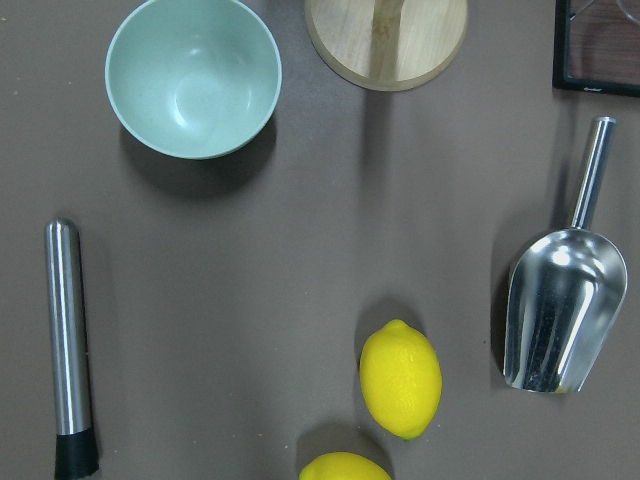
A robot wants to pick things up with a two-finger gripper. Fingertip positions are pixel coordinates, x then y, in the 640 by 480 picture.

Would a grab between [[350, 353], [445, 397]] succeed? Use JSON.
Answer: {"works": true}

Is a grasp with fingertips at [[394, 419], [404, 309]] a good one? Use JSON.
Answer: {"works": false, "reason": "finger_hits_object"}

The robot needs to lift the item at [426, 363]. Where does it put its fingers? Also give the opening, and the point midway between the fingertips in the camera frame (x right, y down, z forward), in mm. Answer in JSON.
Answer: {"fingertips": [[359, 417], [434, 335]], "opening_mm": 90, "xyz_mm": [62, 111, 374]}

